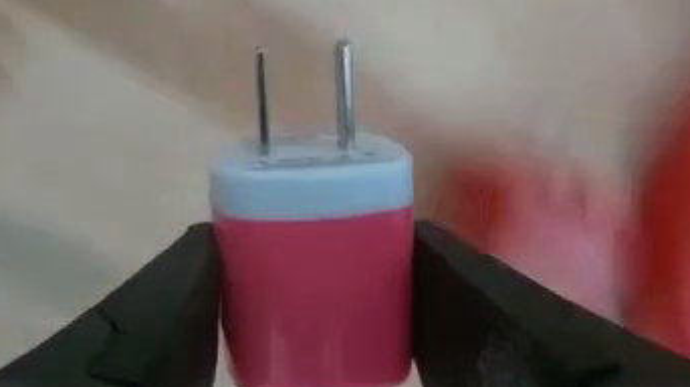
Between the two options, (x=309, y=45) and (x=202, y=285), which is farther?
(x=309, y=45)

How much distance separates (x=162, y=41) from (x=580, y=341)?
0.374 ft

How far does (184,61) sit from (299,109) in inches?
1.29

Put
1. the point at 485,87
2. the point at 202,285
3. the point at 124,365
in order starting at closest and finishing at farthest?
the point at 124,365, the point at 202,285, the point at 485,87

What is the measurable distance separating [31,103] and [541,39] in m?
0.138

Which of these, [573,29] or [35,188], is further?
[573,29]

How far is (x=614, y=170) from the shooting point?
21.4 cm

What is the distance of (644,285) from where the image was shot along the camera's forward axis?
0.733 feet

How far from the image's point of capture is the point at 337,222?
0.088m

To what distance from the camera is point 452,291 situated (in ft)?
0.285

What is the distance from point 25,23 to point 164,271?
0.277 feet

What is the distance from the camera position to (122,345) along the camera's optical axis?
0.063 meters

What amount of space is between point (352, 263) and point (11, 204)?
0.099 m

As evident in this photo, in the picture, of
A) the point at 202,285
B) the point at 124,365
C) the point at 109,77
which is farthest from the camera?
the point at 109,77

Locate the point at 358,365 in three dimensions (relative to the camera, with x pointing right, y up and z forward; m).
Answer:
(0.001, -0.023, 0.093)

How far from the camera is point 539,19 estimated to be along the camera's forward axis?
0.188 m

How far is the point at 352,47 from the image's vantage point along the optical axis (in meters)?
0.166

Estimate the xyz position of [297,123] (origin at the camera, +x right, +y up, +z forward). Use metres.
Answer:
(-0.013, 0.018, 0.169)

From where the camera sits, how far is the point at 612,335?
0.238ft

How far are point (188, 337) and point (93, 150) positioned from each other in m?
0.090

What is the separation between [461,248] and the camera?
97mm

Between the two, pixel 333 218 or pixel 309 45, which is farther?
pixel 309 45

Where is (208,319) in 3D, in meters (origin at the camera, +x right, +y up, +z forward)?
(-0.018, -0.017, 0.086)
